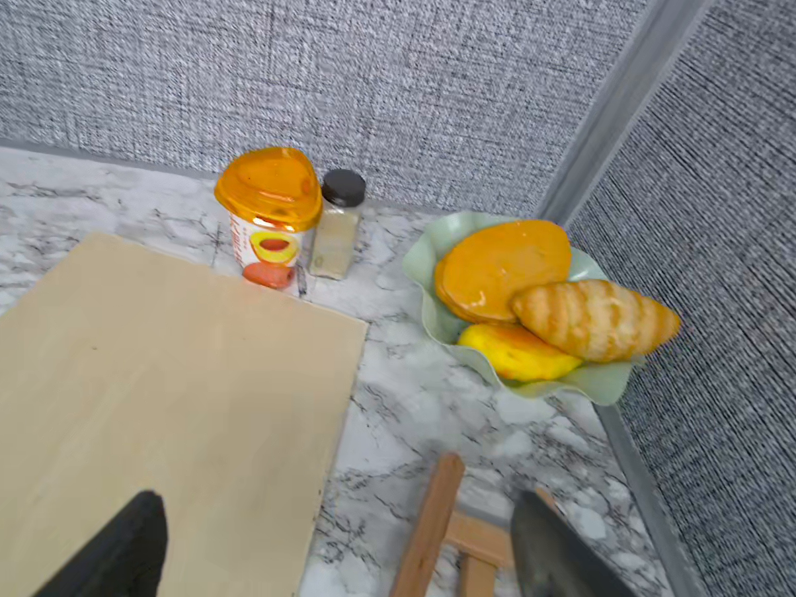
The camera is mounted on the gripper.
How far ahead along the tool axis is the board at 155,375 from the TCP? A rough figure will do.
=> 24cm
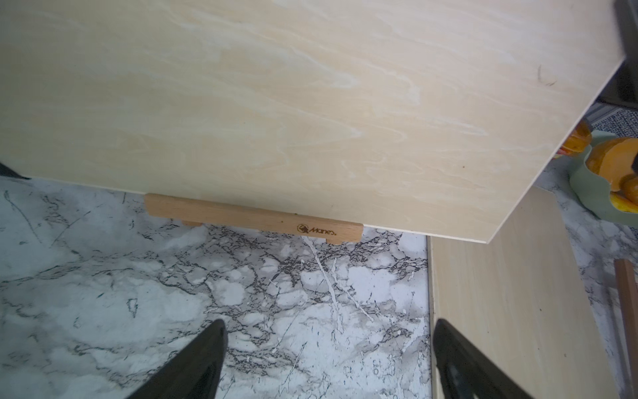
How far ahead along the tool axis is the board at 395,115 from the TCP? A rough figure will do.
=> 10cm
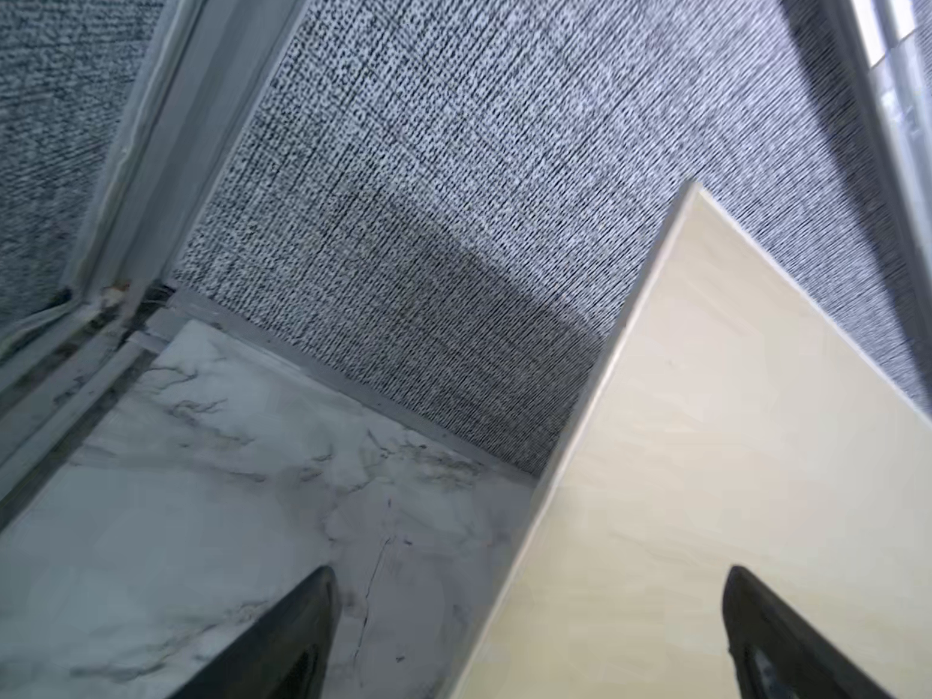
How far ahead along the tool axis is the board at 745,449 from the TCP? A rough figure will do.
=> 7cm
